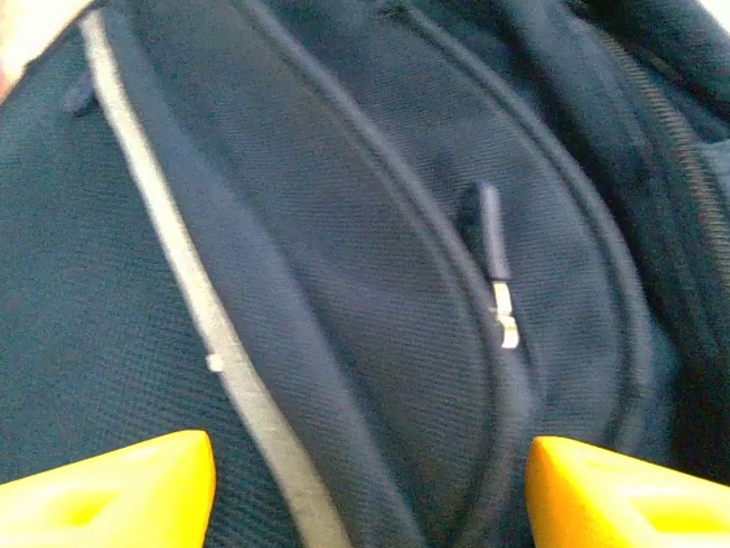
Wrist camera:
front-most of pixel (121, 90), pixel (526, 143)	Pixel (526, 143).
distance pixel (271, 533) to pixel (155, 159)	3.9 inches.
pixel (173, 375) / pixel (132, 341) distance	0.7 inches.
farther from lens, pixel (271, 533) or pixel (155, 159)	Pixel (155, 159).
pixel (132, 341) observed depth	5.0 inches.
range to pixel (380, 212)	4.2 inches.
